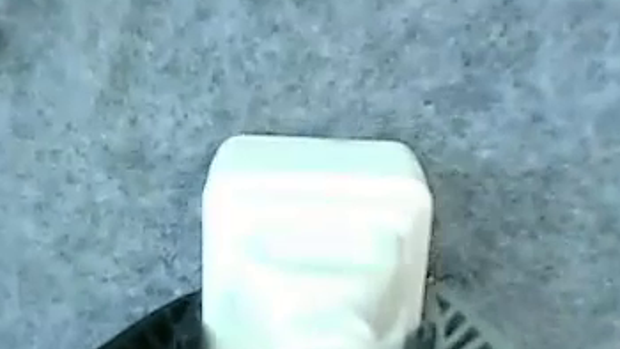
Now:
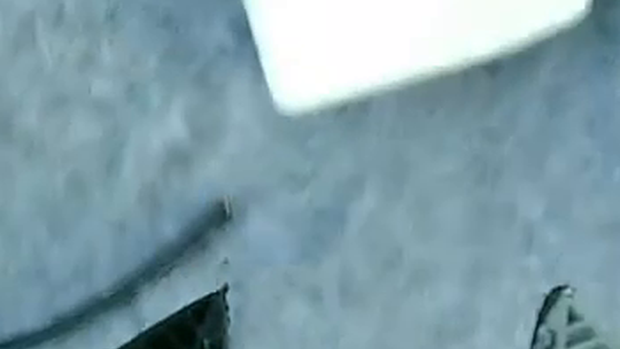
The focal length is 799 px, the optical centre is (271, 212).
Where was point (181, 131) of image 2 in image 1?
out of view
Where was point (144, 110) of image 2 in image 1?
out of view
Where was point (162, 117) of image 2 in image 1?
out of view
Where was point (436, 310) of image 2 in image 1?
[462, 12]
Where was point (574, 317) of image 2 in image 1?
on the gripper
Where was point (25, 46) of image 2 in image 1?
out of view
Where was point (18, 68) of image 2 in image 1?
out of view
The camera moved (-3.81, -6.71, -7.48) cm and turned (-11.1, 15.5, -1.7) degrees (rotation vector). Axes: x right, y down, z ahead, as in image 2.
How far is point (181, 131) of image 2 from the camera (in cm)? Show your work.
Match in image 1: out of view, so can't triangulate
Depth by eye ≈ 15.1 cm
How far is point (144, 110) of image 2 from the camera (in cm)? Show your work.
Match in image 1: out of view, so can't triangulate
Depth by eye ≈ 14.8 cm
